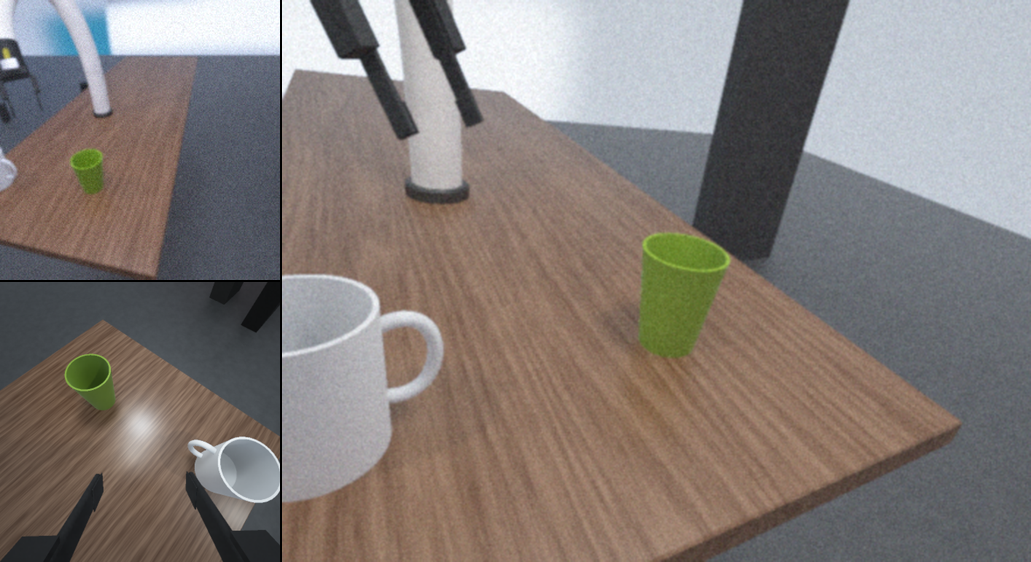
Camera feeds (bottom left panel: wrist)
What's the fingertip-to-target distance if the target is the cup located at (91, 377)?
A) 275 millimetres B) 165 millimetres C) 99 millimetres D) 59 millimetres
A
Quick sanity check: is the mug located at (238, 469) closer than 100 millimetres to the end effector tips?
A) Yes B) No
B
